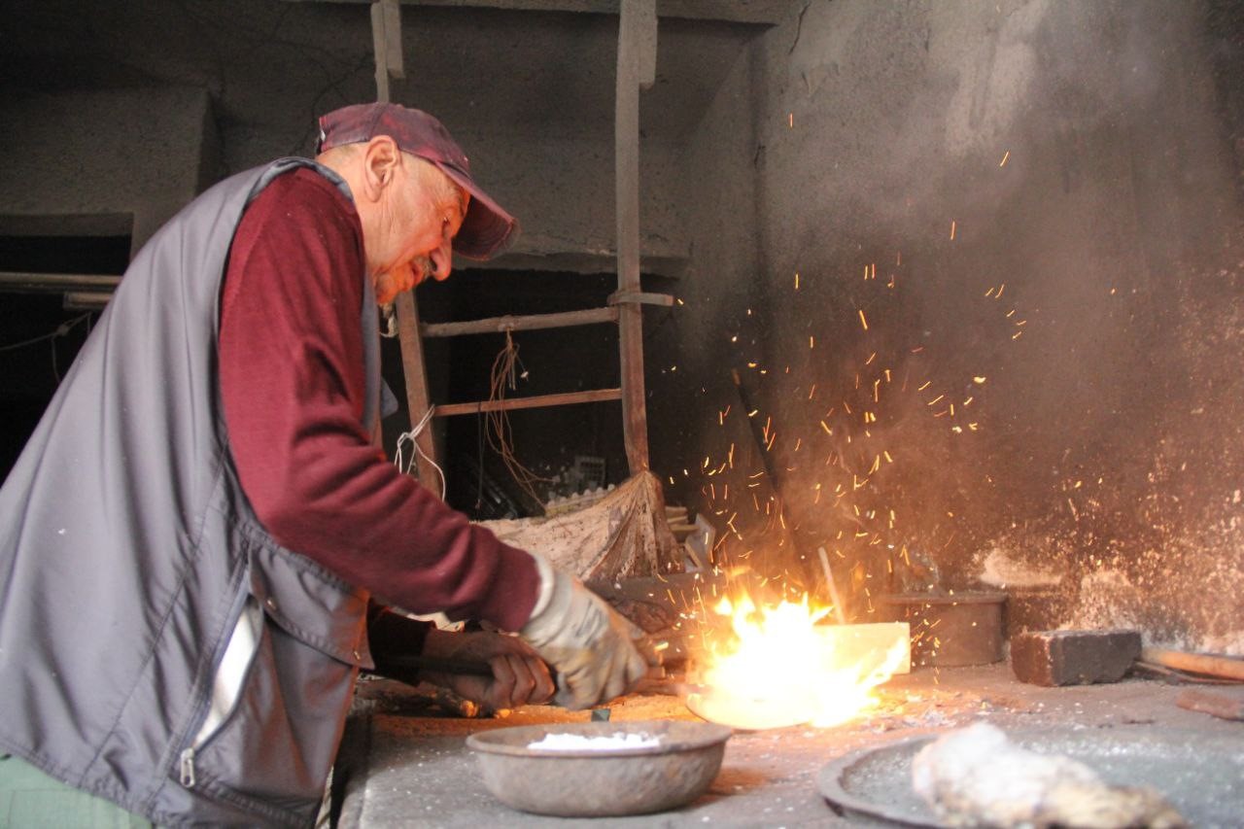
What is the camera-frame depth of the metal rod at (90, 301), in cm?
546.9
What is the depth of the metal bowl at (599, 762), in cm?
155.8
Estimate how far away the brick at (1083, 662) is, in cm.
304.3
